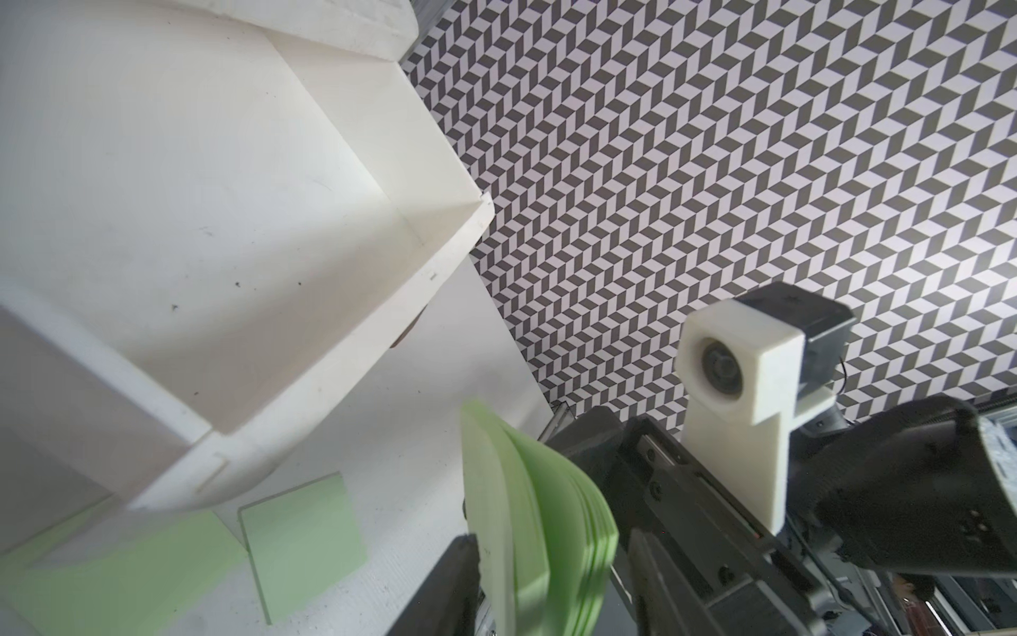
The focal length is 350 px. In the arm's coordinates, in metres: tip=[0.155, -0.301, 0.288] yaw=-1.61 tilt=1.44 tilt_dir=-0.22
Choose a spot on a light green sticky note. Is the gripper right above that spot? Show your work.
Light green sticky note: pixel (302, 533)
Spot straight below the gripper: (537, 539)
Gap right in the picture ~ 0.053 m (measured parallel to the ground, though from here the point appears left of the landing spot)
Gap up in the picture ~ 0.088 m
Picture right, in the arm's axes = (cos(yaw), sin(yaw)) = (cos(-1.61), sin(-1.61)) = (-0.039, -0.999)
Picture up, in the arm's axes = (-sin(yaw), cos(yaw)) = (0.999, -0.039)
Move = gap right * picture right + gap up * picture up = 0.053 * (-0.039, -0.999) + 0.088 * (0.999, -0.039) = (0.086, -0.056) m
Goal = tip + move = (0.155, -0.301) + (0.086, -0.056) = (0.241, -0.357) m
Distance to move = sqrt(0.086**2 + (-0.056)**2) = 0.103 m
Lined up (within 0.02 m)? 0.103 >= 0.02, so no
